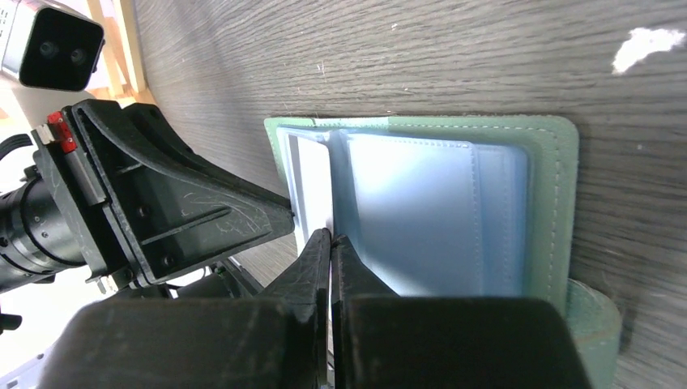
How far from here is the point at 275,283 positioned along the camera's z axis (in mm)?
90

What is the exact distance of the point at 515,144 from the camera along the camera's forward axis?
88 mm

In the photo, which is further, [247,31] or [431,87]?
[247,31]

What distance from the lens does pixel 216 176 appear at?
198mm

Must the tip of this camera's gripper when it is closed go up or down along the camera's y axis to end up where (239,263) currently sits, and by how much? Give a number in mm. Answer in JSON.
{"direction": "down", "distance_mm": 57}

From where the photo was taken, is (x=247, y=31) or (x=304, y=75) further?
(x=247, y=31)

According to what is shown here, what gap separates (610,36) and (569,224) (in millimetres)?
41

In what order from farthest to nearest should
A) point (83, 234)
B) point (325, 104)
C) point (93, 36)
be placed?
point (93, 36), point (83, 234), point (325, 104)

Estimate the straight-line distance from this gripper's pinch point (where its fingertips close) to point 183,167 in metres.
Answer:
0.094

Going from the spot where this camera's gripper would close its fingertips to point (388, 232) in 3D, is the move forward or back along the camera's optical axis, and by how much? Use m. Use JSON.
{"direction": "back", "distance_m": 0.018}

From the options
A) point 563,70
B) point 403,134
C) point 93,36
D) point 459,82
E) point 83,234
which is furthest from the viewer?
point 93,36

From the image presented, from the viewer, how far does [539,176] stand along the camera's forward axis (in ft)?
0.278

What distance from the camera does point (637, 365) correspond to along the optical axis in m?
0.083

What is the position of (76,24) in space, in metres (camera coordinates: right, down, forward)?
(-0.141, -0.093, 0.185)

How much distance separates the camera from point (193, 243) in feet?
0.628

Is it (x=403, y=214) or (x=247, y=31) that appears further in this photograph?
(x=247, y=31)

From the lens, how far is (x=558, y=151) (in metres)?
0.080

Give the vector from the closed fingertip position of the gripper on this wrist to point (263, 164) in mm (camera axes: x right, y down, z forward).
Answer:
(-47, -41, 84)

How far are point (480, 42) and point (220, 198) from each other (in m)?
0.144

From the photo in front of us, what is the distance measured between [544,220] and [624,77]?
0.036 meters

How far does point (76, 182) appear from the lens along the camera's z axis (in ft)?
0.568

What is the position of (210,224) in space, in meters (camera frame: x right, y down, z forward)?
(-0.070, 0.014, 0.189)

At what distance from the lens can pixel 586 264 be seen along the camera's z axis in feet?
0.277

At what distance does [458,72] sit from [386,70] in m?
0.028

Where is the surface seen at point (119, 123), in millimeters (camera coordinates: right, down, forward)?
(-113, -39, 178)

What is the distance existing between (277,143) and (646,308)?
0.168m
